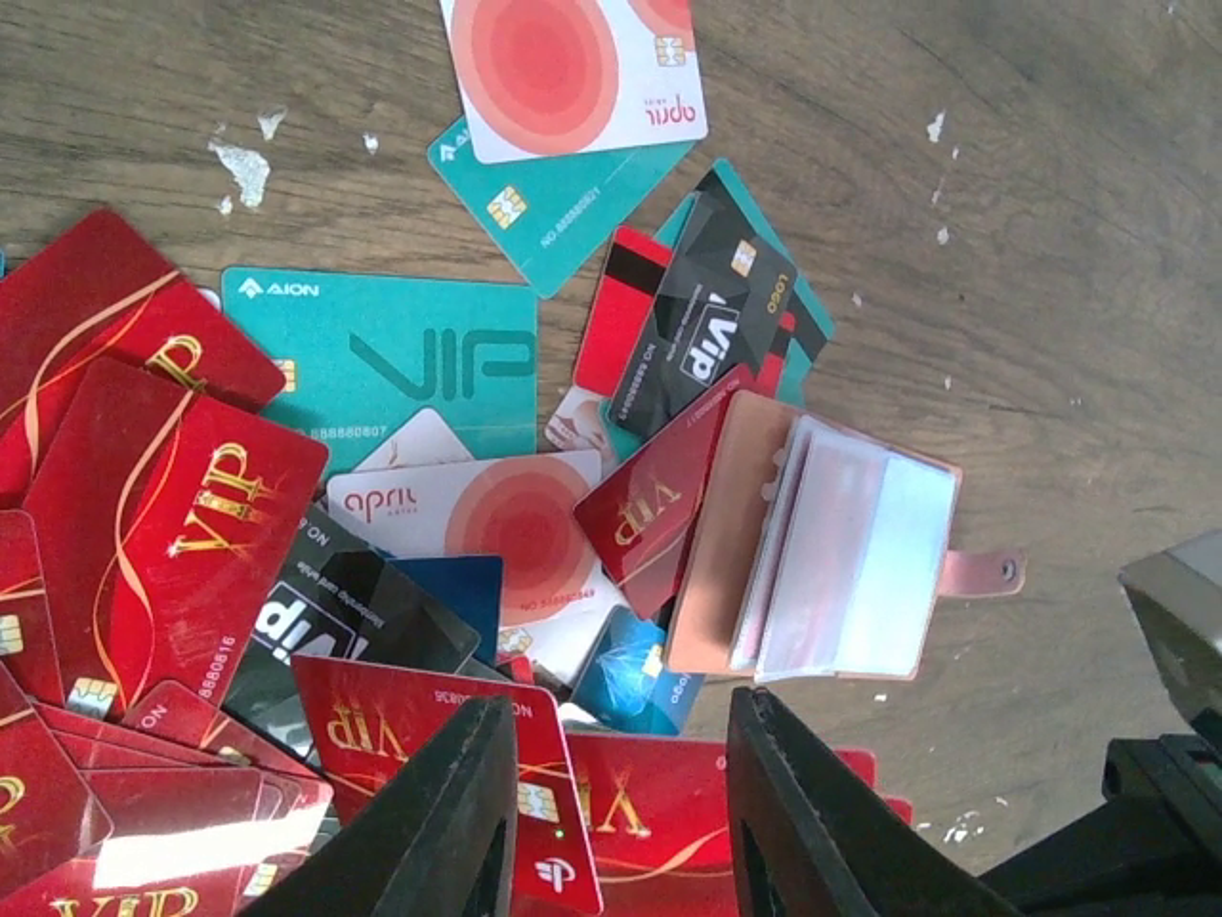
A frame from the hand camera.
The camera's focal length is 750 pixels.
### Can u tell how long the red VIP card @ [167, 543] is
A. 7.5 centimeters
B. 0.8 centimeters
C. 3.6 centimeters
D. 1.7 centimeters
A

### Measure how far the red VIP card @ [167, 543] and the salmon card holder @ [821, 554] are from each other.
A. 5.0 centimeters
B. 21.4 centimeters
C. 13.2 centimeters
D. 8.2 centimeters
B

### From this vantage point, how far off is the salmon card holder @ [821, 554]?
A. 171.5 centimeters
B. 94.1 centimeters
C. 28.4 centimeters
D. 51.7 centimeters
C

